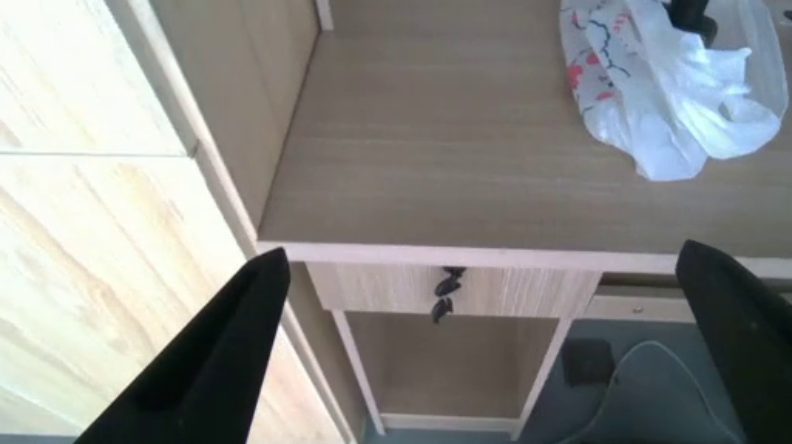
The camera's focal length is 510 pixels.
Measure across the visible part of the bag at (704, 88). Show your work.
Real size ≈ 20.4 cm
Edge pixels: (573, 88), (786, 88)
Apparent size = 786 - 573 = 213 px
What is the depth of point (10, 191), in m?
0.36
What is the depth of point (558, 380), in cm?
110.3
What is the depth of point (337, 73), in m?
0.56
